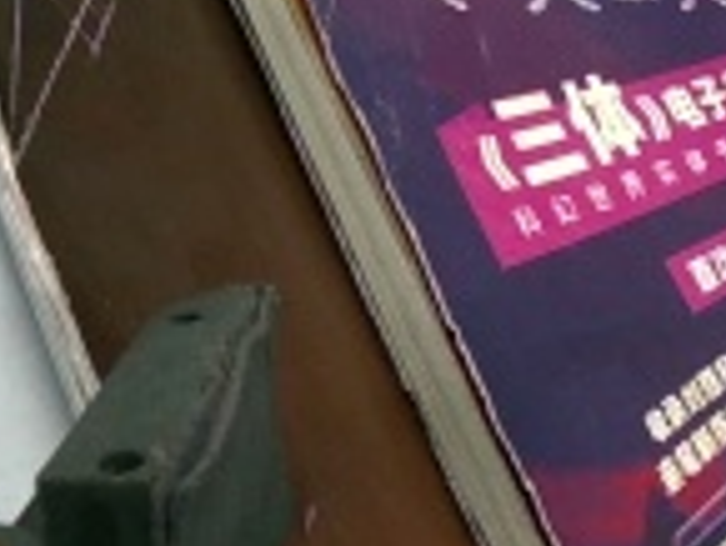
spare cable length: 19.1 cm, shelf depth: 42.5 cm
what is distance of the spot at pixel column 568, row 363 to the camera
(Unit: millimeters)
153 mm
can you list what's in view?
a dark gripper finger, a purple book or magazine, a brown surface, and a pale item at the left edge
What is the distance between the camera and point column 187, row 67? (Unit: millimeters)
161 mm
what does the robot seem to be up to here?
it's hard to say for sure, but it may be moving in near some printed items on a brown surface.
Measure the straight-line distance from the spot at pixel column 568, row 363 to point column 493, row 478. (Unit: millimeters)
23 mm
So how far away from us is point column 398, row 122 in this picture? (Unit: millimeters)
158 mm
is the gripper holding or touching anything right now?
nothing that can be seen
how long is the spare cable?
19.1 cm
